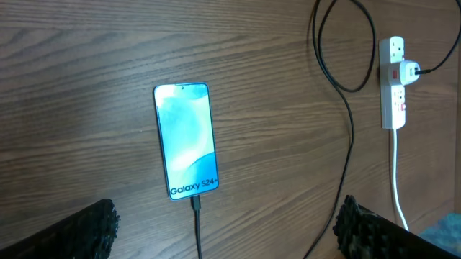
Left or right of the claw is the phone at pixel (x=183, y=105)?
Left
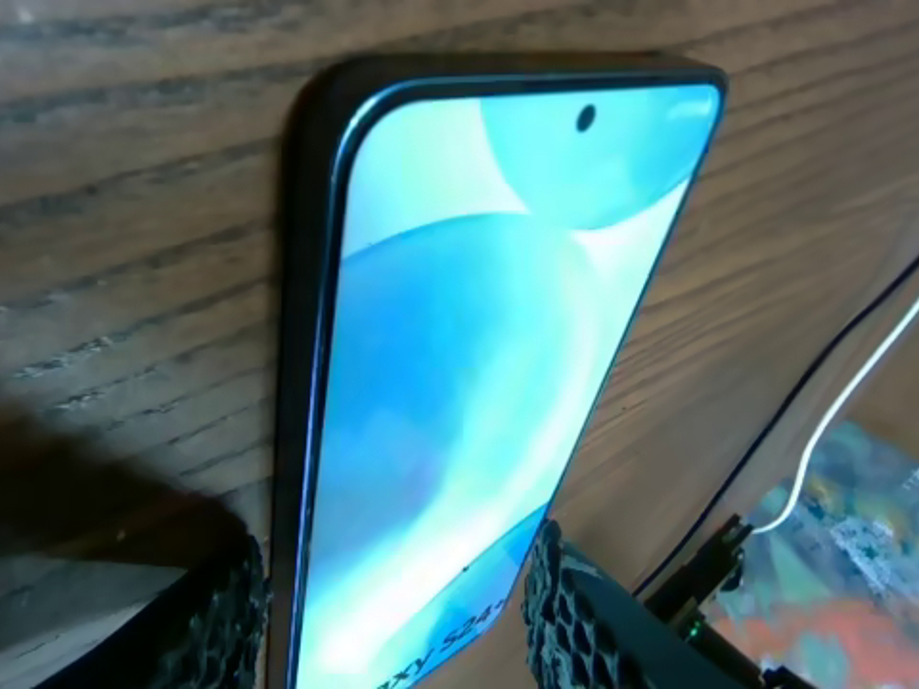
Left or right of the claw is the phone at pixel (x=489, y=171)?
Right
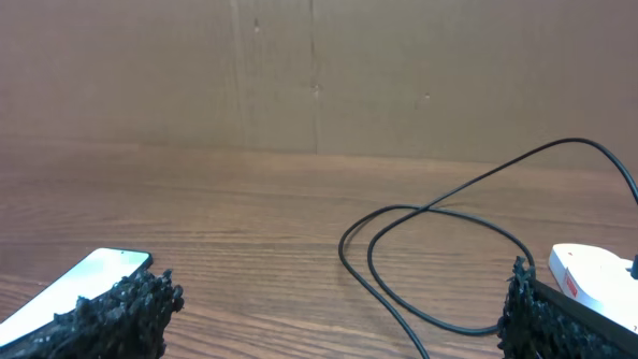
Left or right of the claw is the phone at pixel (x=111, y=263)?
Left
